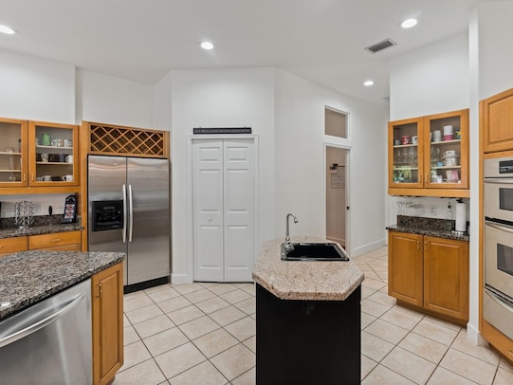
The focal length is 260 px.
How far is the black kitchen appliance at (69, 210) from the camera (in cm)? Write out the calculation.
Edge pixels: (72, 194), (68, 223)
Actual size ~ 39.8 cm
Apparent size = sqrt((72 - 68)**2 + (223 - 194)**2) = 29 px
Depth = focal length * actual size / apparent size = 260 * 39.8 / 29 = 356.8 cm
